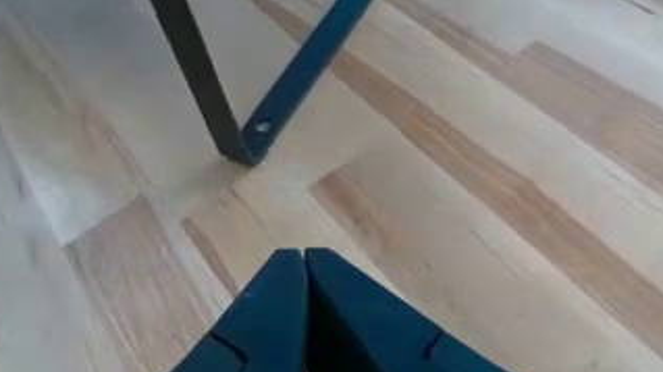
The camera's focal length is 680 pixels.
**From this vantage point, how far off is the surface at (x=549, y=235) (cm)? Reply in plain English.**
The surface at (x=549, y=235) lies at roughly 23.5 cm from the camera.

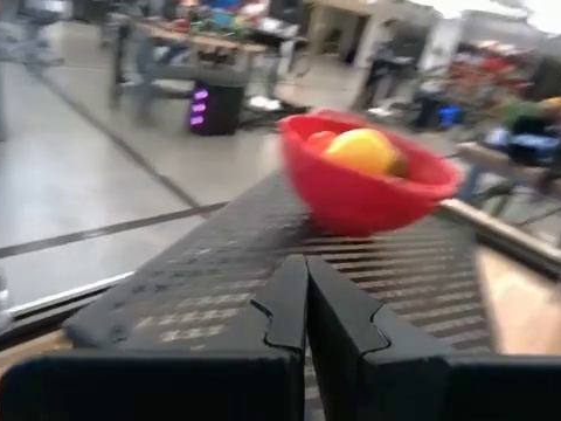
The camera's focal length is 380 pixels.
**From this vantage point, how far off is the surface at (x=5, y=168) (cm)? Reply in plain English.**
The surface at (x=5, y=168) lies at roughly 216.2 cm from the camera.

